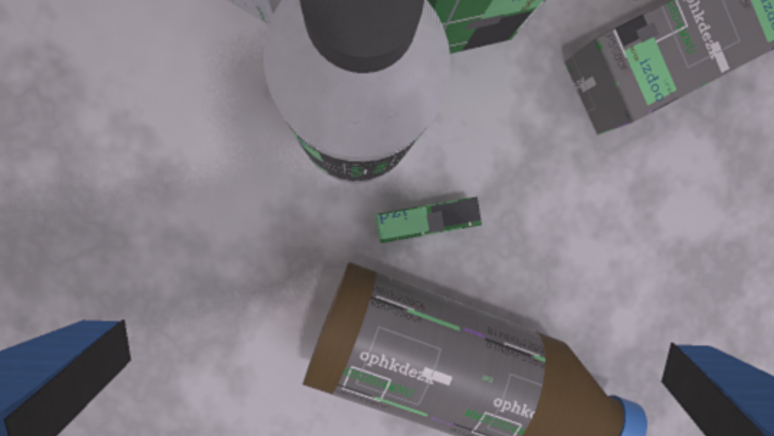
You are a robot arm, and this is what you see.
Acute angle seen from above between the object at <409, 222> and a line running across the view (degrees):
10 deg
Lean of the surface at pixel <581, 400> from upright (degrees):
54 deg
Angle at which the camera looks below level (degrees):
86 deg
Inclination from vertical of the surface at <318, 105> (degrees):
29 deg
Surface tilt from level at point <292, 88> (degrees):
61 deg
